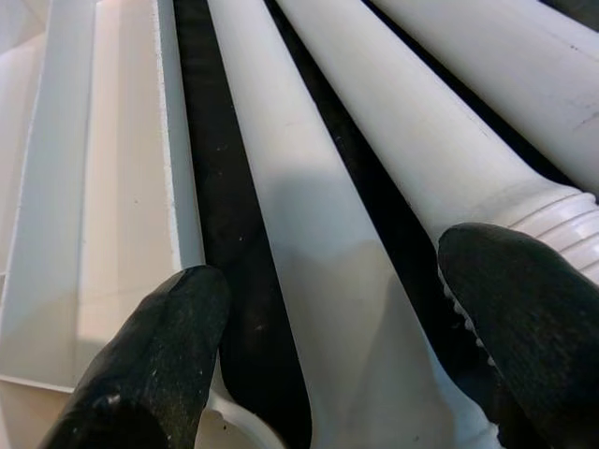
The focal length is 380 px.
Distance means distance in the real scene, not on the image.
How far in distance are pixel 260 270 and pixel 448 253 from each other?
0.251ft

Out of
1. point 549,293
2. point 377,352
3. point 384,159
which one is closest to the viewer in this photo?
point 549,293

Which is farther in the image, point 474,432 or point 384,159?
point 384,159

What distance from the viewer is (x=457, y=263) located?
3.49 inches

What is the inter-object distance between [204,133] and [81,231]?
75 millimetres

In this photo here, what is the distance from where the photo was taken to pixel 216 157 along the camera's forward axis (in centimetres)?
18.3

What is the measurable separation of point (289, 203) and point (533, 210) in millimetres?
76

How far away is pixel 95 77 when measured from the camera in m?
0.23

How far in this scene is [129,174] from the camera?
0.619 ft

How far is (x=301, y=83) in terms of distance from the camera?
0.581 feet

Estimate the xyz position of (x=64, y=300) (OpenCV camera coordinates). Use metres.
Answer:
(-0.097, 0.033, 0.155)

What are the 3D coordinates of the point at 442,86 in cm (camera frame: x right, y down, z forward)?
(5.6, -5.2, 14.9)

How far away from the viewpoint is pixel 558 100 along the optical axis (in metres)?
0.14

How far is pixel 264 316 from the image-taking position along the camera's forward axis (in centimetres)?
13.6

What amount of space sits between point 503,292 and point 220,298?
6.1 centimetres

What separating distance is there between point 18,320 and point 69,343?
0.069 ft

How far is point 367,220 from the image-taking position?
13.1 cm

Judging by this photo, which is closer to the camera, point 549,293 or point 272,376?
point 549,293

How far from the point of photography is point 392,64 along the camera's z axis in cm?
16.1

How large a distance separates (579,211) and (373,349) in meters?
0.06

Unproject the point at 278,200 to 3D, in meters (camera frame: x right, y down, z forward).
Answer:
(-0.008, -0.007, 0.142)

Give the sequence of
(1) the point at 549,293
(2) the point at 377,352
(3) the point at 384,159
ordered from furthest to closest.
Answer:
(3) the point at 384,159, (2) the point at 377,352, (1) the point at 549,293
